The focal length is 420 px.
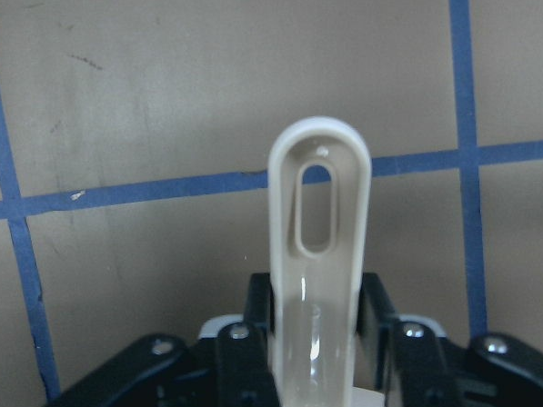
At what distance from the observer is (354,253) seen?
14.7 cm

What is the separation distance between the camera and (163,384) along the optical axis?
0.318 ft

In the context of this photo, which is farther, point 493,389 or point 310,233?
point 310,233

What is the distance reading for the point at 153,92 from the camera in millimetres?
213

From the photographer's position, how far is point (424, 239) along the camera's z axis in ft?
0.695

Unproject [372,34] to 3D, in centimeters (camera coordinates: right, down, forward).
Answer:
(5.0, -8.4, 20.6)

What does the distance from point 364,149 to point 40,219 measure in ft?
0.562

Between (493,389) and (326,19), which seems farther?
(326,19)

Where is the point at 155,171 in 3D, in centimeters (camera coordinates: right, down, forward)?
(-5.9, -1.6, 21.6)

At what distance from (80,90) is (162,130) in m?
0.046

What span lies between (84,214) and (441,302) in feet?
0.621

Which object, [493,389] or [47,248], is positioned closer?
[493,389]

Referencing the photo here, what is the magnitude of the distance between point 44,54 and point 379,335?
0.208 m

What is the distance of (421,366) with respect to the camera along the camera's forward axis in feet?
0.293

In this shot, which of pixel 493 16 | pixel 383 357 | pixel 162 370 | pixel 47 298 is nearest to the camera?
pixel 162 370

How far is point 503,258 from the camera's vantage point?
0.691 feet

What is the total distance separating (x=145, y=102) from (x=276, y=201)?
0.357 feet

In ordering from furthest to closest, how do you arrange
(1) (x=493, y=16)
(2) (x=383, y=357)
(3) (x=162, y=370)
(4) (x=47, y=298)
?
(4) (x=47, y=298)
(1) (x=493, y=16)
(2) (x=383, y=357)
(3) (x=162, y=370)

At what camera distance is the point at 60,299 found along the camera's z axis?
0.733 feet

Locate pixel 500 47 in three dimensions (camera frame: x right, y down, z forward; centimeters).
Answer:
(11.3, -7.7, 20.3)

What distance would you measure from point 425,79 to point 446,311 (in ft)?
0.387

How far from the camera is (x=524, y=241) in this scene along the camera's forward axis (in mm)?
210

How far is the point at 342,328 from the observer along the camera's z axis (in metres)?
0.159
